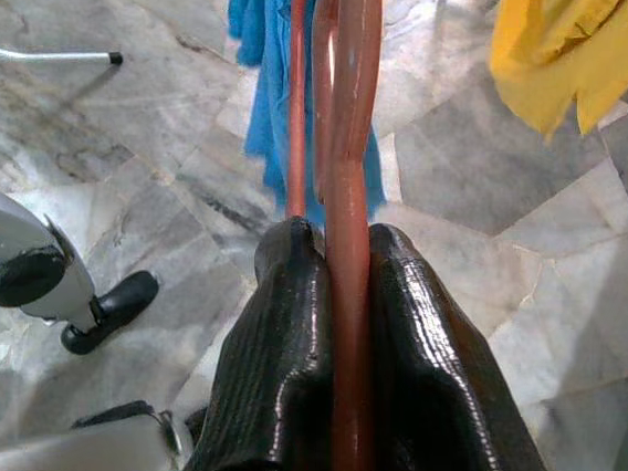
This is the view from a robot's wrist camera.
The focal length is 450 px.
### the surface at 10,301 or the surface at 63,11 nearer to camera
Reply in plain English.
The surface at 10,301 is closer to the camera.

### Compute the depth of the surface at 201,363 in camera coordinates. Reply in plain English.
I'd say 77 cm.

### how far between the surface at 10,301 and the surface at 28,265
Reply in plain English.
Just about 5 cm.

### How far off is the surface at 28,265 from whoever took this picture? Reply in plain English.
46 cm.

### Which sits closer to the camera, the surface at 398,52 or the surface at 35,374, in this frame? Reply in plain English.
It looks like the surface at 35,374 is nearer.

### Guess how far the surface at 138,366 is from the lens. Reply in plain English.
The camera is 76 cm from the surface at 138,366.

### What is the Euclidean distance between the surface at 63,11 and the surface at 35,374? Reply in plain English.
The distance is about 83 cm.

